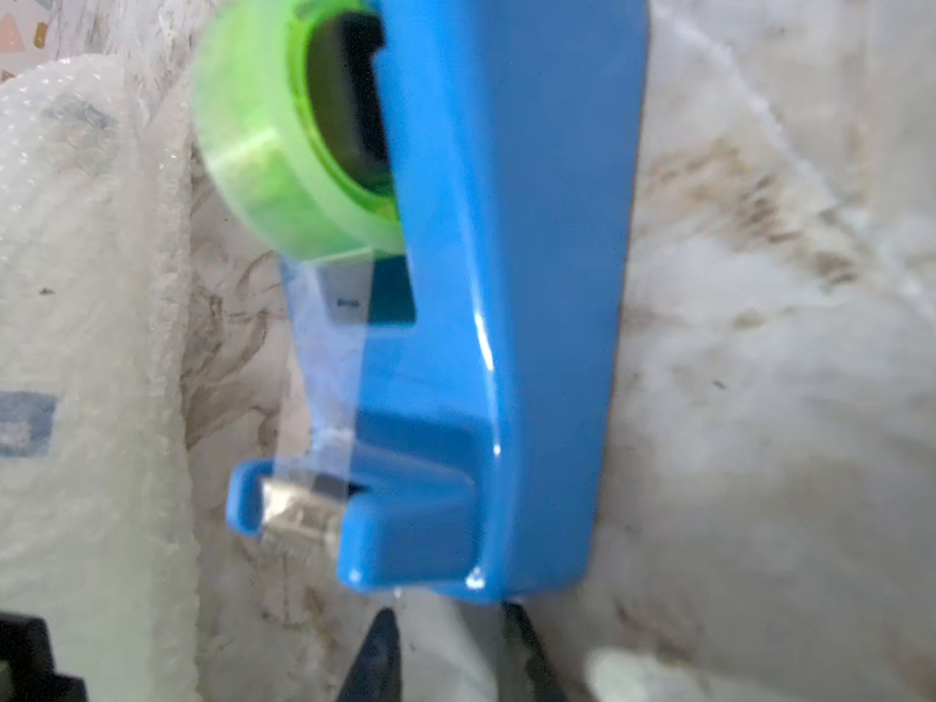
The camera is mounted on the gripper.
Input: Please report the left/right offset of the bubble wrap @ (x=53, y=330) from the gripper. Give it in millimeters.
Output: left by 138 mm
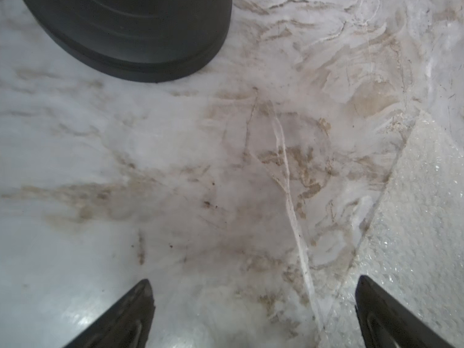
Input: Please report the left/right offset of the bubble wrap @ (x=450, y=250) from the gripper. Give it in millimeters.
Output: right by 188 mm
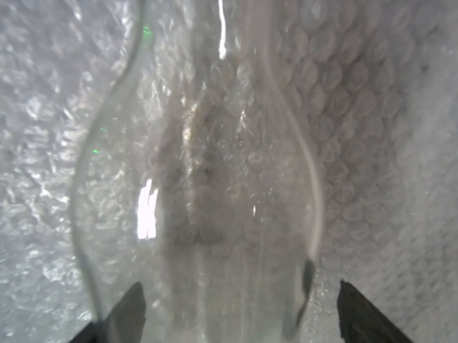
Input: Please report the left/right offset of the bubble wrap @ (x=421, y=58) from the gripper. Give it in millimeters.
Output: right by 74 mm
